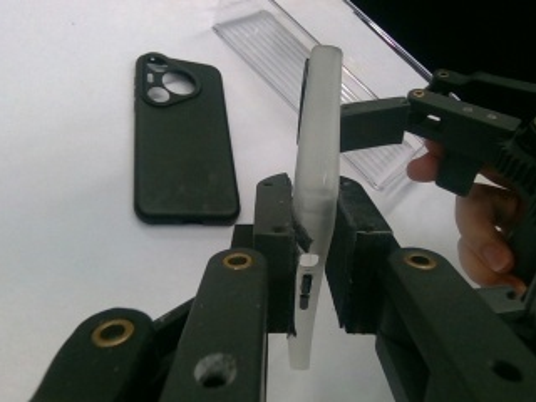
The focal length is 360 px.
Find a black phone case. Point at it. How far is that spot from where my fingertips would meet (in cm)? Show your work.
Where the fingertips would meet: at (301, 221), depth ≈ 11.2 cm
Black phone case: at (185, 171), depth ≈ 27.4 cm
Forward = object depth - fingertip depth = 27.4 - 11.2 = 16.2 cm
Right of the fingertips ≈ -7.2 cm
Down from the fingertips ≈ -2.8 cm
Straight-line distance = √(forward² + right² + down²) = √(16.2² + (-7.2)² + (-2.8)²) = 17.9 cm
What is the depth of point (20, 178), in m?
0.238
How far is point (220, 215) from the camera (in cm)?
26.7
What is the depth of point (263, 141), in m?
0.330
